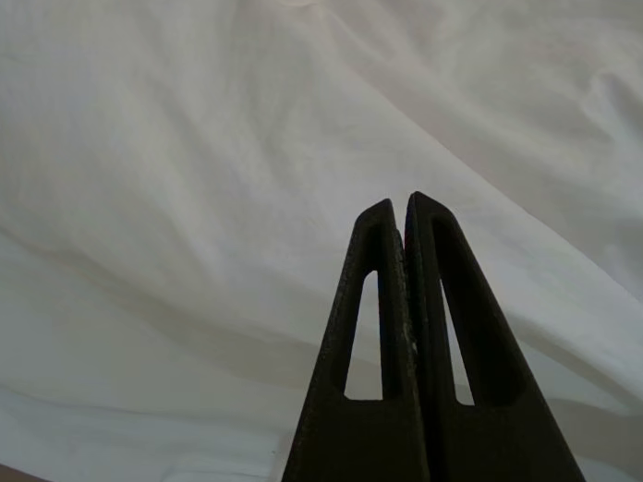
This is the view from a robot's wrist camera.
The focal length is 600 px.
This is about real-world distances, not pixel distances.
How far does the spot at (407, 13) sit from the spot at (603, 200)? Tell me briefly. Just about 192 mm.
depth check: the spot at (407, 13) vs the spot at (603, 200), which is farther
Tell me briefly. The spot at (407, 13) sits farther back.
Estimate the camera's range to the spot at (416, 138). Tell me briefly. 323 mm, roughly.
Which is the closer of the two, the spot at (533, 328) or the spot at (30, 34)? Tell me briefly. The spot at (533, 328).
